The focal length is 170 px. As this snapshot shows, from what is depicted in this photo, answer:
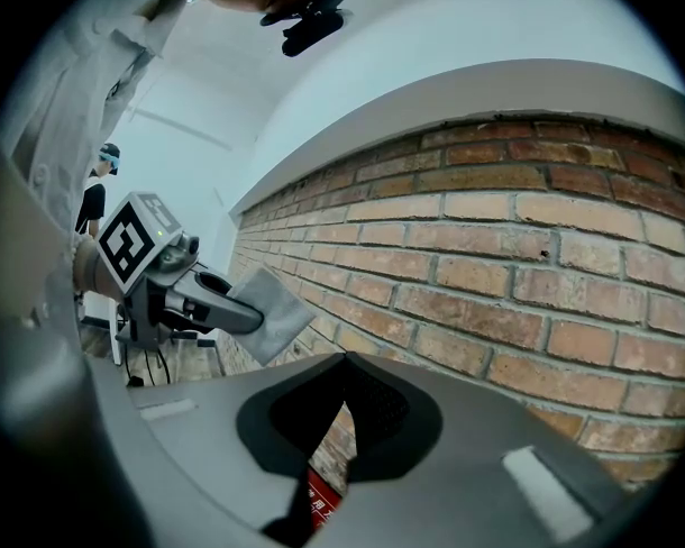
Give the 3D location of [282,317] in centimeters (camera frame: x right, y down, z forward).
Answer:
(-7.1, 5.1, 19.2)

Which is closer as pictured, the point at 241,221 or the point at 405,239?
the point at 405,239

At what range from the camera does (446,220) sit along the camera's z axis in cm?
25.9

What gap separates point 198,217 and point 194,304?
1.85 m

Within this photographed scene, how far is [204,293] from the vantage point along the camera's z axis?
15.0 cm

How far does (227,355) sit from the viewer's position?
1.11 metres

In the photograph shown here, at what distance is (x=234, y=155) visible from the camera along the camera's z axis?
4.768 feet

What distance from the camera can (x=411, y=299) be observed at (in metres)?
0.28

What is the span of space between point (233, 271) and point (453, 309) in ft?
5.10

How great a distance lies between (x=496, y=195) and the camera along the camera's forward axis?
201 mm

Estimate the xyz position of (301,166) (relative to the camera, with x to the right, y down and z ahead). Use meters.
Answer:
(-0.148, -0.383, 0.542)

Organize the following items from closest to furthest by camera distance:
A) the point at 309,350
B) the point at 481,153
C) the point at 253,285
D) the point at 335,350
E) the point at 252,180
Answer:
the point at 253,285
the point at 481,153
the point at 335,350
the point at 309,350
the point at 252,180

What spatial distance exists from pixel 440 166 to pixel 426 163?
36 millimetres

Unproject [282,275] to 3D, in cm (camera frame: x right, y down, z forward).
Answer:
(-22.9, 0.6, 63.0)

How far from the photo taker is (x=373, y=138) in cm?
34.9

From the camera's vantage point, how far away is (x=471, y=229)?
0.750ft

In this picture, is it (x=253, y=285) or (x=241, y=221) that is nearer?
(x=253, y=285)

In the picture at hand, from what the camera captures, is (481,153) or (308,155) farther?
(308,155)

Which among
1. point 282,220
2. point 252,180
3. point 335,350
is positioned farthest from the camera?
point 252,180

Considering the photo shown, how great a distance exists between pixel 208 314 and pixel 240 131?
7.676 ft

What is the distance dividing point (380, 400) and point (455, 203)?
0.31 m

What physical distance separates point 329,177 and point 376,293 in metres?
0.44

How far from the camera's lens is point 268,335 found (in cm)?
18.7
